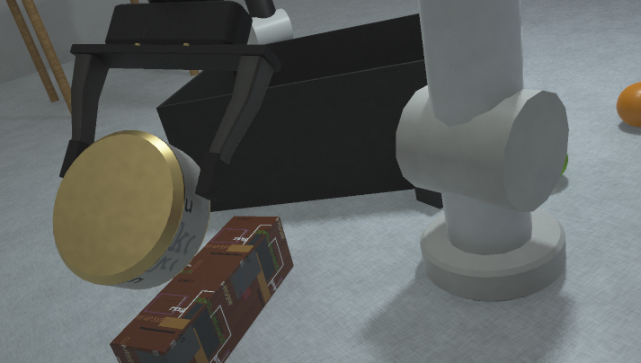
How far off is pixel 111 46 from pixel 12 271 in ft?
1.989

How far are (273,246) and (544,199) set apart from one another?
0.276m

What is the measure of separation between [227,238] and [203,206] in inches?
12.10

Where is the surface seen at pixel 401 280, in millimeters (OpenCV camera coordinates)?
(84, 103, 582)

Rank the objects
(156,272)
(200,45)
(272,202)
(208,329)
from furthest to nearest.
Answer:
(272,202) > (208,329) > (200,45) > (156,272)

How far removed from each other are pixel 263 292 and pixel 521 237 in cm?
26.3

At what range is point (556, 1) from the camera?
1.546 m

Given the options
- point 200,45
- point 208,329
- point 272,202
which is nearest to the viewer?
point 200,45

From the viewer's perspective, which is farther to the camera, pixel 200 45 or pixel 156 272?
pixel 200 45

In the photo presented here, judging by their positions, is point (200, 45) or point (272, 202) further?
point (272, 202)

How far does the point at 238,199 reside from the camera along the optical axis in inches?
32.04

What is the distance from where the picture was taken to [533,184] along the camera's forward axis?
489 mm

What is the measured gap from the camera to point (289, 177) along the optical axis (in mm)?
782

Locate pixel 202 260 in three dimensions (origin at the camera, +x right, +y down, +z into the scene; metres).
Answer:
(-0.121, 0.081, 0.572)

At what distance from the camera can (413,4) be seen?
2.000 meters

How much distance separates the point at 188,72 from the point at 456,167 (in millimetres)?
1489

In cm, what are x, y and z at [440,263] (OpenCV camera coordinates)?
(11.5, 7.8, 53.7)

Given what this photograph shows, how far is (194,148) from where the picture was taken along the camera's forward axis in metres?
0.788

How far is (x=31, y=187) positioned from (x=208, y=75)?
486 mm

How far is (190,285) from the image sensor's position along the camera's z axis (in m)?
0.534

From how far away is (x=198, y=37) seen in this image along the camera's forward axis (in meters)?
0.310

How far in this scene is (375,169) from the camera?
75.4 cm
